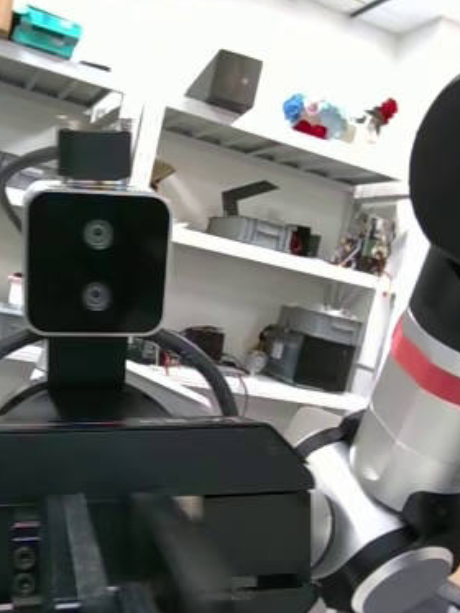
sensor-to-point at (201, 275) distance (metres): 3.2
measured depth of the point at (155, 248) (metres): 0.2
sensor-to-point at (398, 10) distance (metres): 3.5
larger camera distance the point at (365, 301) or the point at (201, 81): point at (365, 301)
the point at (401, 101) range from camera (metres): 3.7
